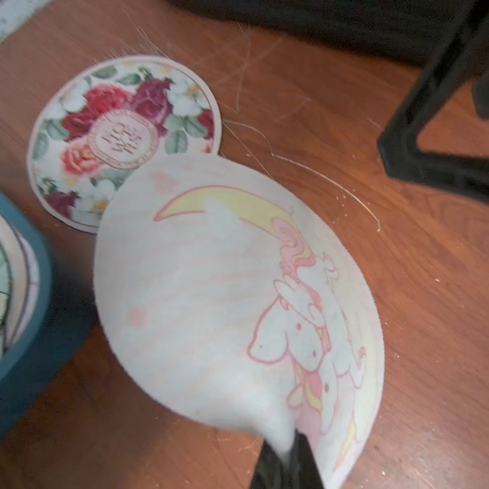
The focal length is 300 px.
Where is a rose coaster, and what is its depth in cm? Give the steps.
Position in the image: (127, 133)
Edge pixels: (33, 188), (200, 79)
Size in the image = √((200 − 33)² + (188 − 79)²) = 199 px
Physical size ≈ 18.0 cm
Distance from the camera = focal length × physical size / size in the image = 300 × 18.0 / 199 = 27.1 cm
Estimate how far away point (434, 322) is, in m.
0.23
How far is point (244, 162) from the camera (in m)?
0.27
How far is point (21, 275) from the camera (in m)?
0.24
